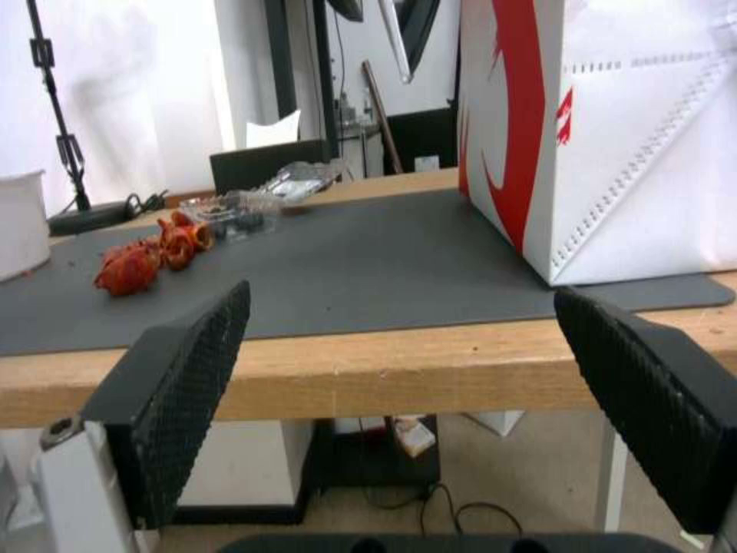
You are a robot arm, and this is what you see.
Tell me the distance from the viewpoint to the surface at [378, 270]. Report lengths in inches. 12.4 in
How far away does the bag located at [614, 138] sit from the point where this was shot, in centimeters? 21.2 cm
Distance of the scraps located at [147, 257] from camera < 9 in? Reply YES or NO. NO
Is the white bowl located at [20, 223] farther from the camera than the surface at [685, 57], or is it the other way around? The white bowl located at [20, 223]
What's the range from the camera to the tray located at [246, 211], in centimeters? 48.3 cm
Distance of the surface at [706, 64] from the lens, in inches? 8.0 in
